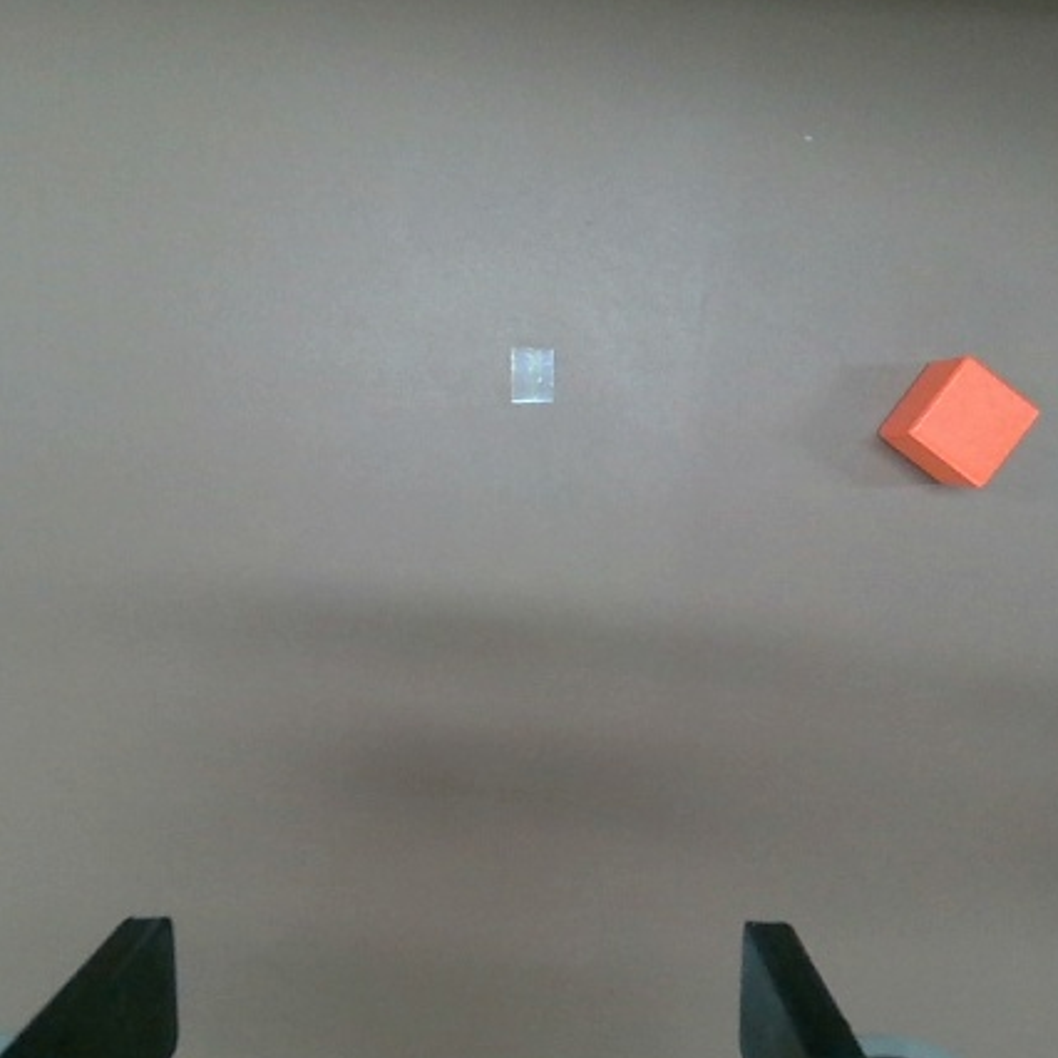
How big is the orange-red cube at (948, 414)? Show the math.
True size ≈ 6.2 cm
Endpoints: (911, 385), (1006, 458)
Size in pixels = sqrt((1006 - 911)^2 + (458 - 385)^2) = 120 px
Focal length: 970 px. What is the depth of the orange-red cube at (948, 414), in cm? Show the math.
Distance = focal length * true size / size in pixels = 970 * 6.2 / 120 = 50.1 cm
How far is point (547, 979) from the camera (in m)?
0.589
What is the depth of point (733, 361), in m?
0.531
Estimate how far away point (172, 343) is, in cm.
53.3
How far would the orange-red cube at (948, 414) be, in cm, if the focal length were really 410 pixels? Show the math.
Distance = focal length * true size / size in pixels = 410 * 6.2 / 120 = 21.2 cm
